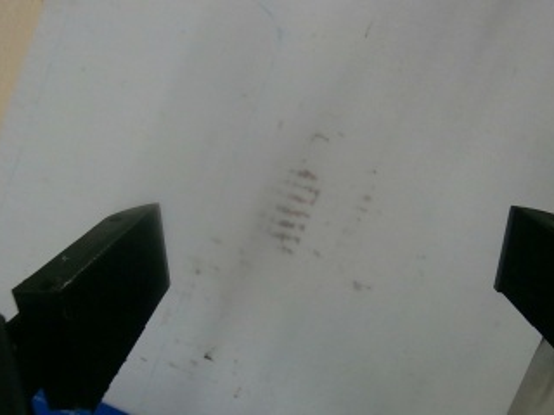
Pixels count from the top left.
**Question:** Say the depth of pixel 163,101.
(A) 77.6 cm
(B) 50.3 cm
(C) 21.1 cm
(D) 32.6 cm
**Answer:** (D) 32.6 cm

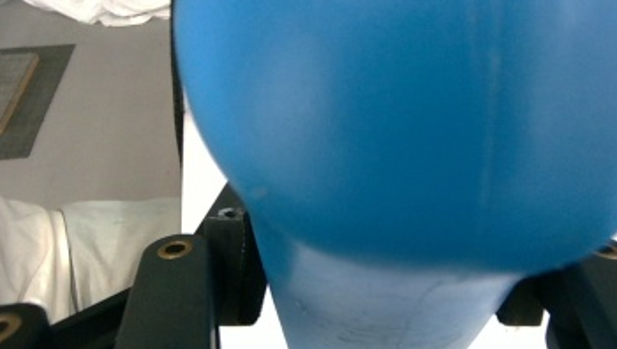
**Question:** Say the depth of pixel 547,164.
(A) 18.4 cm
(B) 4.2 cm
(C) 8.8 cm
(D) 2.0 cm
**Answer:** (B) 4.2 cm

